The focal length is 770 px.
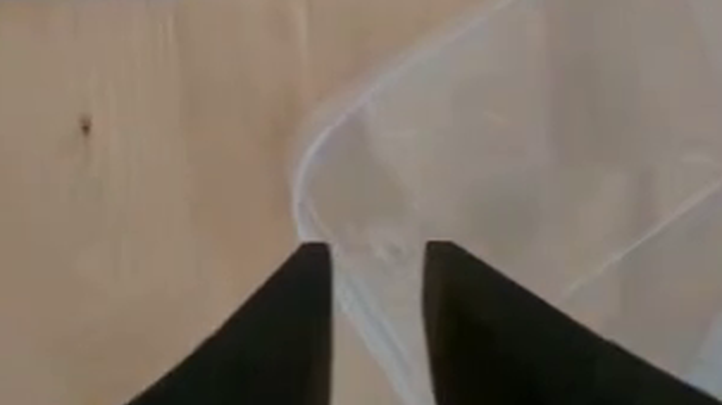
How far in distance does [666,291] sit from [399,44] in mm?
151

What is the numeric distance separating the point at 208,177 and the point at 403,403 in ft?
0.383

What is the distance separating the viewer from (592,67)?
0.300 metres

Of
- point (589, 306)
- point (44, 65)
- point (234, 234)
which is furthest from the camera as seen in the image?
point (589, 306)

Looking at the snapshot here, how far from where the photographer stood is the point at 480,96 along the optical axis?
291mm

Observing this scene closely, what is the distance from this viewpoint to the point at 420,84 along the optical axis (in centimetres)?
28.4

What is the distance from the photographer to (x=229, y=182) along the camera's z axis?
27.2 centimetres

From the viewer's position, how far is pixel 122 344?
0.896 ft

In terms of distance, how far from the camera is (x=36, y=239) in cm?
25.9

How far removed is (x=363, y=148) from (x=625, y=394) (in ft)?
0.722

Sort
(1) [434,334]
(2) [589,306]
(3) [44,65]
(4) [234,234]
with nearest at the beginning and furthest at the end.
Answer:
(1) [434,334] → (3) [44,65] → (4) [234,234] → (2) [589,306]

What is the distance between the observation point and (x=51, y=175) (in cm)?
25.6

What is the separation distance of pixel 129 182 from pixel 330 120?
74 mm

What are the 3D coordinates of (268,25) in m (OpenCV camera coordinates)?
(-0.033, -0.062, 0.265)

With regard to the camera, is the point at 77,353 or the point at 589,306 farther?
the point at 589,306

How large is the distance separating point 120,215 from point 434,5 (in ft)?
0.445

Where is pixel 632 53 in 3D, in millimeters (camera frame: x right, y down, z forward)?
(104, -58, 303)

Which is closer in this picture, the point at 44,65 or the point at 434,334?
the point at 434,334

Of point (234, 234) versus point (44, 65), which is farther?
point (234, 234)

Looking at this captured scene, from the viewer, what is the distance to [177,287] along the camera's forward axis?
0.274 metres

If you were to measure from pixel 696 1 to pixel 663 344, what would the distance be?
0.455 feet

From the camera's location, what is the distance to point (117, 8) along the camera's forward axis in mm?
251

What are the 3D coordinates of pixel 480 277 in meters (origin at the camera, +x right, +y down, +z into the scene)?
(0.014, 0.009, 0.094)
